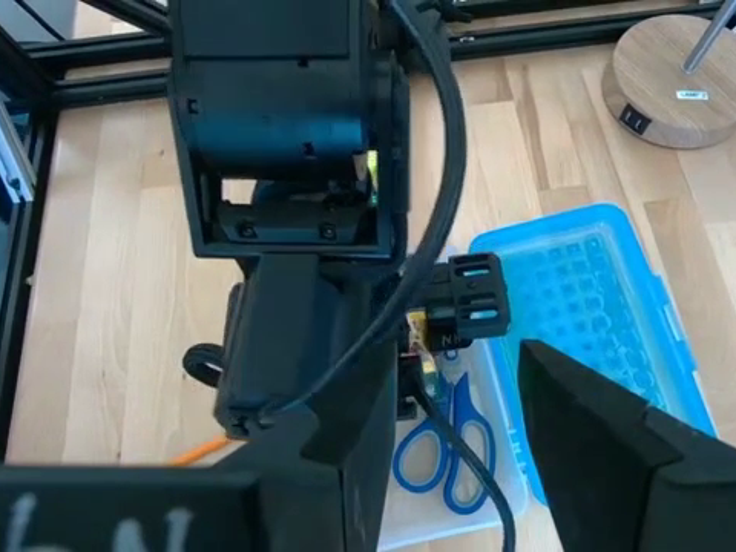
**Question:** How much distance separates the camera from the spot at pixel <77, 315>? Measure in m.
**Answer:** approx. 0.463 meters

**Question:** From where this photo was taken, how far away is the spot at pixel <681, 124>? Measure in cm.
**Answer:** approx. 42.6 centimeters

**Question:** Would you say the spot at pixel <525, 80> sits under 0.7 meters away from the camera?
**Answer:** yes

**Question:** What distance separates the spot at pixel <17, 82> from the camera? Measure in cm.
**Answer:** approx. 51.3 centimeters

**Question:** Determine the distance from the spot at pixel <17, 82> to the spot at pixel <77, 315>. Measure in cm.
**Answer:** approx. 24.9 centimeters

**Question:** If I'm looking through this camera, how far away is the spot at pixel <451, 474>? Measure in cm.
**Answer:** approx. 36.6 centimeters

